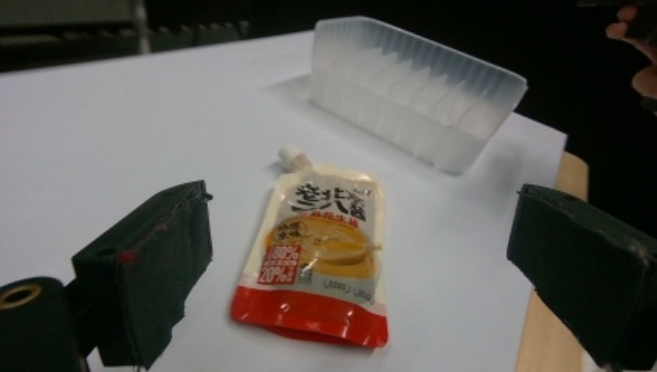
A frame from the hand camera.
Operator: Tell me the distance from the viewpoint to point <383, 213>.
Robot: ~288 mm
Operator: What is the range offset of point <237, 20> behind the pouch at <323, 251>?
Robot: ~2195 mm
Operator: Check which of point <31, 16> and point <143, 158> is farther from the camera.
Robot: Point <31, 16>
